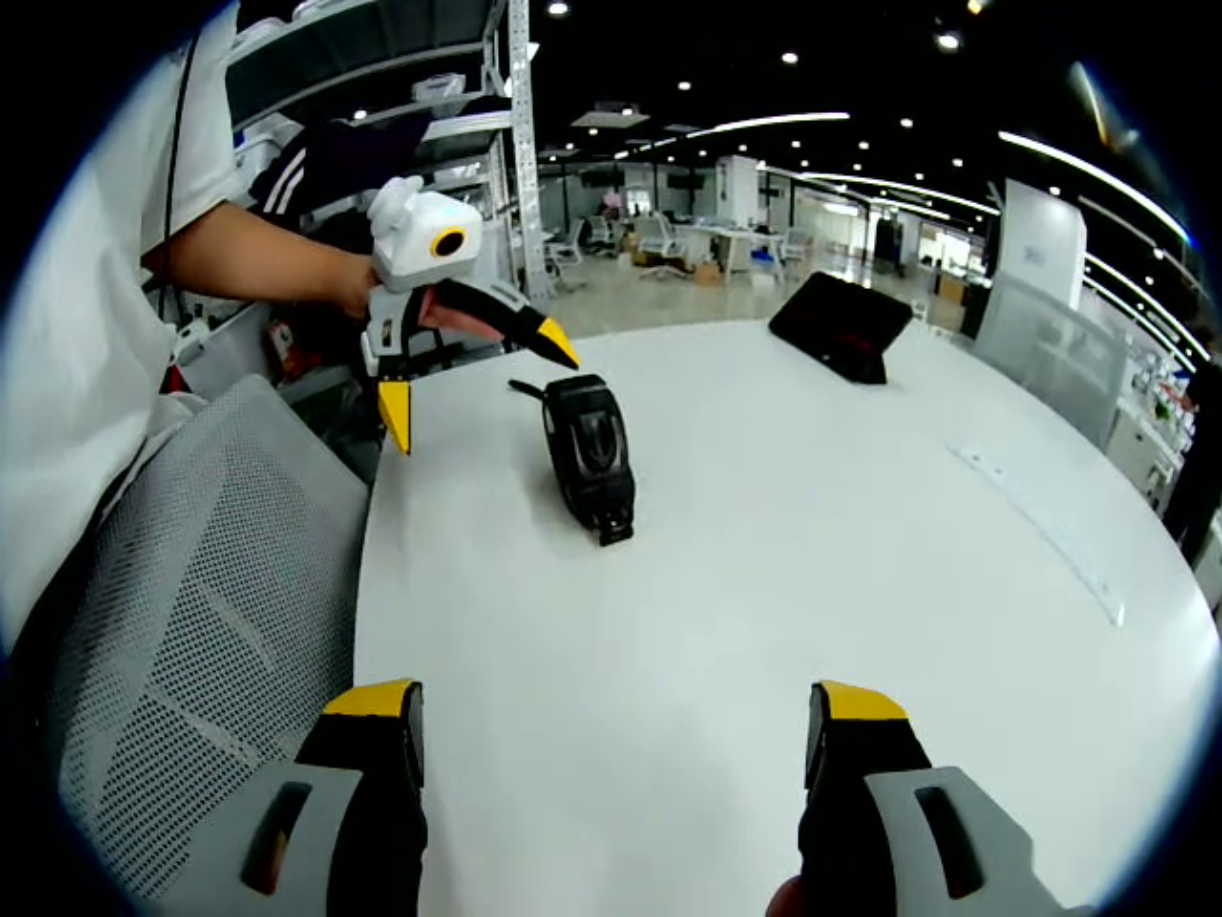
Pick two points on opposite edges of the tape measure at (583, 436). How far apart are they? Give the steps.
True size ≈ 11.5 cm
Edge pixels: (557, 380), (630, 535)
Size in the image = √((630 − 557)² + (535 − 380)²) = 171 px
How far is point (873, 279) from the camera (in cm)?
378.8
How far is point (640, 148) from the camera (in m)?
4.01
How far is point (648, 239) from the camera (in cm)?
397.2
